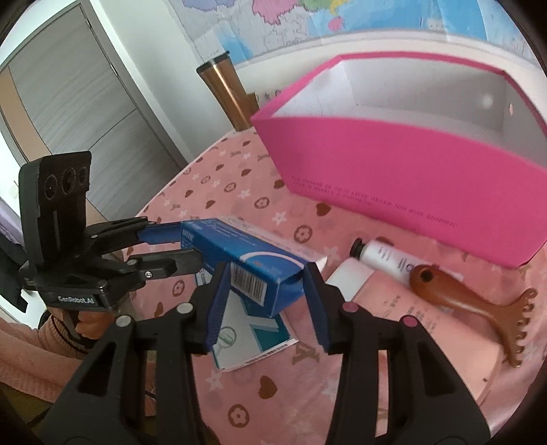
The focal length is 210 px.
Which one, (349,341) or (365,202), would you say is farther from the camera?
(365,202)

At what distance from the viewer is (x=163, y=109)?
113.4 cm

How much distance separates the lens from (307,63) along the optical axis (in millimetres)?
358

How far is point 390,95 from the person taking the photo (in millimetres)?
264

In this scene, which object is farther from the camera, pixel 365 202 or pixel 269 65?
pixel 269 65

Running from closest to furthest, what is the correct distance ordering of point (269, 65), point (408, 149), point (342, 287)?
point (408, 149), point (342, 287), point (269, 65)

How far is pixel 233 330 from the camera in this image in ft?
0.48

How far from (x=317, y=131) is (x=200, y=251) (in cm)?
12.4

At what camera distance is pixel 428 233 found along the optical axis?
0.14 metres

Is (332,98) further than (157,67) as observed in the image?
No

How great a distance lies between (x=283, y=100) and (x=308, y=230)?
14.9 cm

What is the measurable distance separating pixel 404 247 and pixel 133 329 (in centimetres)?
19.6

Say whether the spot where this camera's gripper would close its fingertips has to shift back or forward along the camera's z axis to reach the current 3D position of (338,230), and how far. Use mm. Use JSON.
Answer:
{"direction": "forward", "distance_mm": 66}

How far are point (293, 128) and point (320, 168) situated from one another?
45 millimetres

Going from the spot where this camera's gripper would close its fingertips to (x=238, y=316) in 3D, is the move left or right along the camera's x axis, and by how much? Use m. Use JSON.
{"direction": "left", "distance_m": 0.023}

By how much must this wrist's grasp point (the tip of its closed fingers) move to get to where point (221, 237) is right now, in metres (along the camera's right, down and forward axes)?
(-0.032, -0.021, 0.017)

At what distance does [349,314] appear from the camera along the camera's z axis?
7.0 cm

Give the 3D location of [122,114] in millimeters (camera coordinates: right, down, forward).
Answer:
(-892, -624, 975)

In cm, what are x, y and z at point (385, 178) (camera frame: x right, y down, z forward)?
(9.0, -2.7, 13.8)

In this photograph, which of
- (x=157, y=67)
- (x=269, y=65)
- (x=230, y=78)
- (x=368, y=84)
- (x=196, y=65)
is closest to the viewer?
(x=368, y=84)

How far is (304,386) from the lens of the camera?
0.11 m

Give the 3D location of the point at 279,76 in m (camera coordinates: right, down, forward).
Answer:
(0.034, -0.340, 0.437)

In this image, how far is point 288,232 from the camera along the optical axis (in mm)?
219

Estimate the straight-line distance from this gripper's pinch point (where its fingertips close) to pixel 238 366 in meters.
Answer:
0.08

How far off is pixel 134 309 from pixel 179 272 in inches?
7.17

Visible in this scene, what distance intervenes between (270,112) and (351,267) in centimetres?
17.2

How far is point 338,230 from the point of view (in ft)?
0.64
